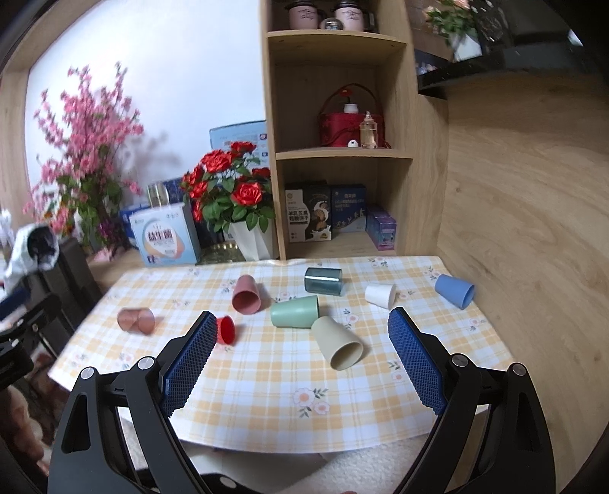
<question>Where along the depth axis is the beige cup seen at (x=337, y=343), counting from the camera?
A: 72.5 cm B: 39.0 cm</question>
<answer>B: 39.0 cm</answer>
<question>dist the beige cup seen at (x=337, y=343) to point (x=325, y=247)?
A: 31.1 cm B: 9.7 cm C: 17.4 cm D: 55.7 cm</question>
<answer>D: 55.7 cm</answer>
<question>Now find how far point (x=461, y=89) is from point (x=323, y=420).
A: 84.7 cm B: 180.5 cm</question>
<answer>A: 84.7 cm</answer>
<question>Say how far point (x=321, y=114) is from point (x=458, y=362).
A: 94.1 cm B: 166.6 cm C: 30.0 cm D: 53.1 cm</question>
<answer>A: 94.1 cm</answer>
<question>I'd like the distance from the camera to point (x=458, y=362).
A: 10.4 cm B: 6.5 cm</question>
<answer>B: 6.5 cm</answer>
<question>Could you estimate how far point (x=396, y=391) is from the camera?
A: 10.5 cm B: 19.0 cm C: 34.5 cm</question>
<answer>C: 34.5 cm</answer>
